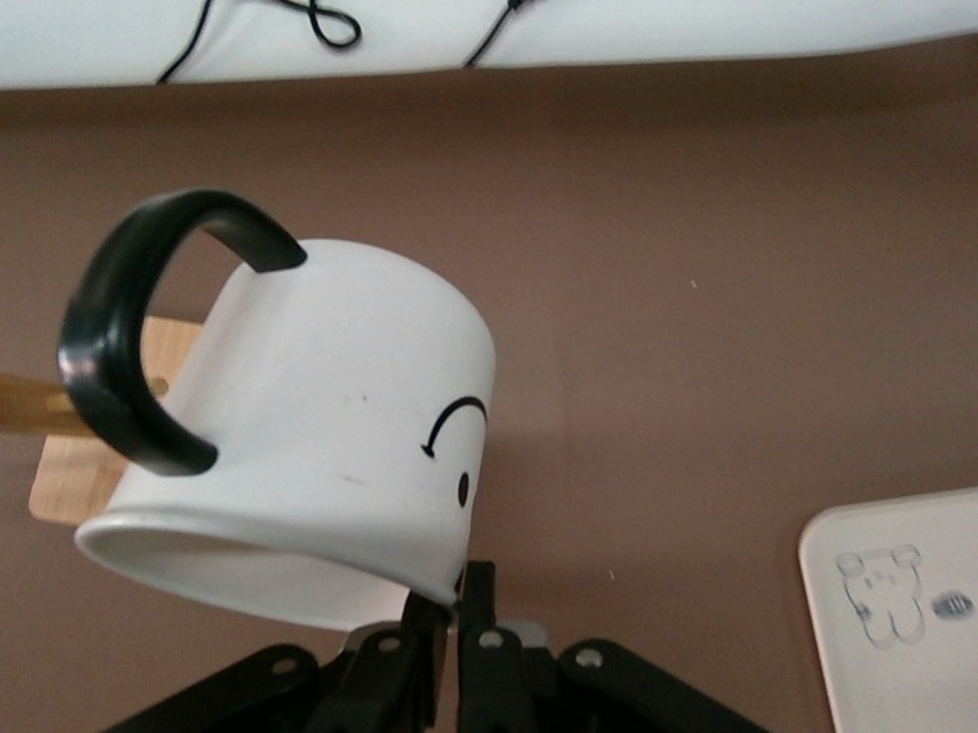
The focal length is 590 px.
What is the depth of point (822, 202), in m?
0.47
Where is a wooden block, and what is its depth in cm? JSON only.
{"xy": [80, 469], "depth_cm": 43.4}
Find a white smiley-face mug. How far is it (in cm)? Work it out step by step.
Pixel: (297, 487)
Edge pixels: (60, 360), (479, 460)
Size in pixels = √((479 − 60)² + (460 − 360)²) = 431 px
True size ≈ 9.2 cm
Depth = focal length × true size ÷ size in pixels = 590 × 9.2 ÷ 431 = 12.6 cm
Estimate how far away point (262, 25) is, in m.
0.52
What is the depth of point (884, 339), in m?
0.45
